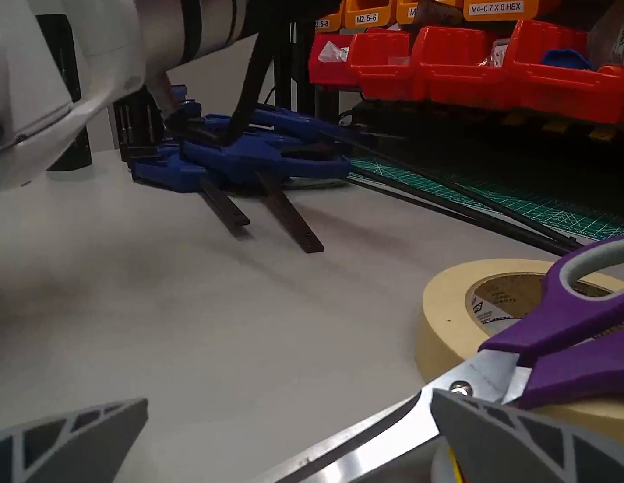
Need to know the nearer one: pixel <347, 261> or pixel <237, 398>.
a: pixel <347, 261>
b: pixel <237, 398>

b: pixel <237, 398>

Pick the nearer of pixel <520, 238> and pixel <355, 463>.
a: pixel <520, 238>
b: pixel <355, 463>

b: pixel <355, 463>

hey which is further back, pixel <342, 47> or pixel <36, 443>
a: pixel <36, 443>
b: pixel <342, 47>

b: pixel <342, 47>

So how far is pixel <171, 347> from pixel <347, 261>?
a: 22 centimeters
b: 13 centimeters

b: 13 centimeters

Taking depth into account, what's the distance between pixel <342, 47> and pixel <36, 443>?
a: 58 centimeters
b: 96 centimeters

a: 58 centimeters

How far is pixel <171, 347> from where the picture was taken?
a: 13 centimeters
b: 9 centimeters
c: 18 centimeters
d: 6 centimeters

c: 18 centimeters

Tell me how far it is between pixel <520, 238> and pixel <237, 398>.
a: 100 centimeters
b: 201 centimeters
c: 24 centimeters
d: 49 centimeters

c: 24 centimeters

